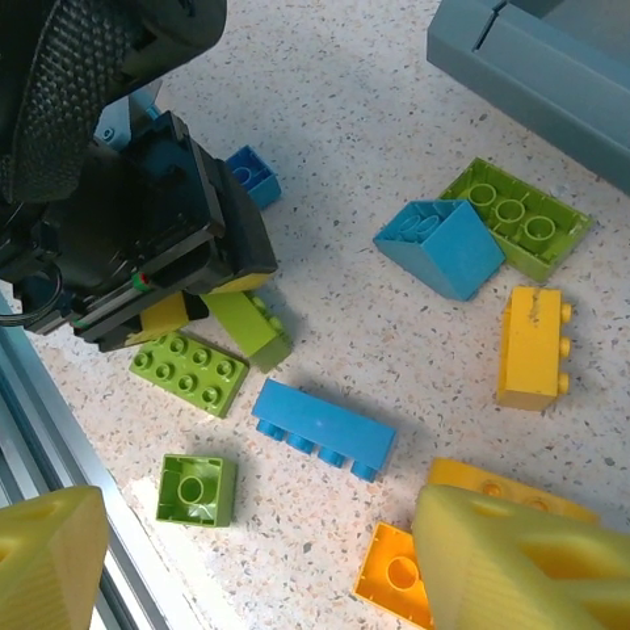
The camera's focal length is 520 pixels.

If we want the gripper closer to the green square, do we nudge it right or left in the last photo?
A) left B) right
A)
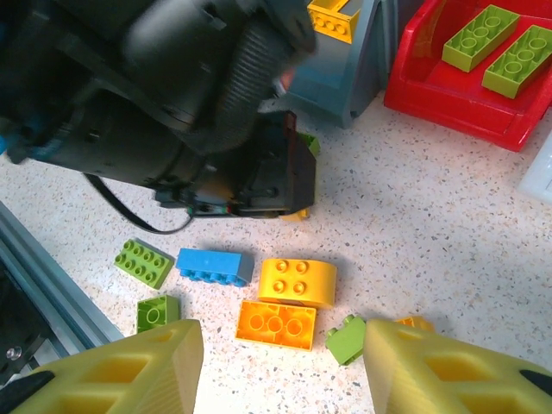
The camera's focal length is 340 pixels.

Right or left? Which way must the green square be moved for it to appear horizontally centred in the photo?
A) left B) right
B)
